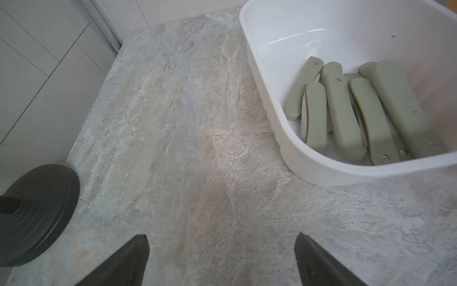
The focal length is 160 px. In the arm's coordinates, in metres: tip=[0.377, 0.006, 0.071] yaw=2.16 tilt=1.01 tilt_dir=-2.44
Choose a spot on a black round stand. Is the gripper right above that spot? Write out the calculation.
Black round stand: at (37, 212)
Where the gripper would land: (234, 243)
Gap right in the image ≈ -0.222 m
Gap up in the image ≈ 0.029 m
Image right, in the arm's axes = (cos(yaw), sin(yaw)) = (cos(2.16), sin(2.16)) = (-0.556, 0.831)
Image up, in the arm's axes = (-sin(yaw), cos(yaw)) = (-0.831, -0.556)
Move = gap right × image right + gap up × image up = -0.222 × (-0.556, 0.831) + 0.029 × (-0.831, -0.556) = (0.099, -0.201) m
Target = tip + move = (0.377, 0.006) + (0.099, -0.201) = (0.476, -0.195) m
Distance to move = √(0.099² + (-0.201)²) = 0.224 m
Lined up (within 0.02 m)? 0.224 ≥ 0.02, so no
